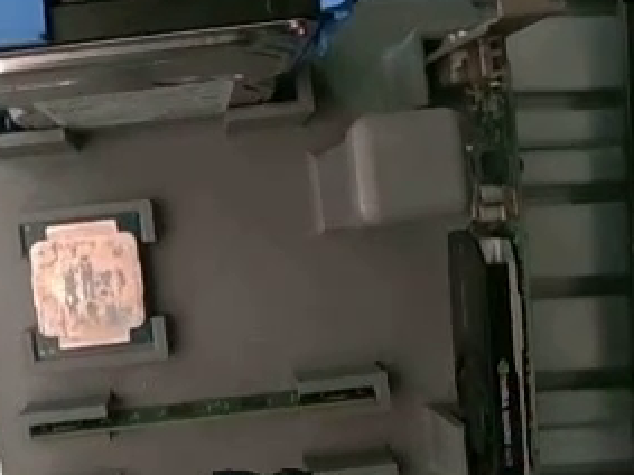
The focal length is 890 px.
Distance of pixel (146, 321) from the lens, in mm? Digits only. 348
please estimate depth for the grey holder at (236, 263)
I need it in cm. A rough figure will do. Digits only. 36
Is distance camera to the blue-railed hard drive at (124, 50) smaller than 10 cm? no
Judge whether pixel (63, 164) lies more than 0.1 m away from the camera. yes
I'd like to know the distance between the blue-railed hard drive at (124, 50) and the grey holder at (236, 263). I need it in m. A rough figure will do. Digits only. 0.16
